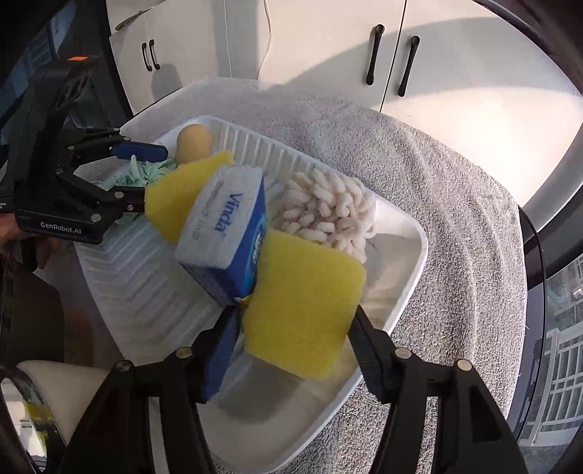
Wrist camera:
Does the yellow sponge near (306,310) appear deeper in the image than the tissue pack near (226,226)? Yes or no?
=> yes
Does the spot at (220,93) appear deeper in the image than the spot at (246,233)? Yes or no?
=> yes
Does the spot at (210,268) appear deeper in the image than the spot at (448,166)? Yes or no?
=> no
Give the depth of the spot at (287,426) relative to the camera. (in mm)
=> The scene depth at the spot at (287,426) is 95 millimetres.
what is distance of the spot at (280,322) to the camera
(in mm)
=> The scene depth at the spot at (280,322) is 103 millimetres.
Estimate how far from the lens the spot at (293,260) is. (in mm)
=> The distance from the camera to the spot at (293,260) is 111 millimetres.
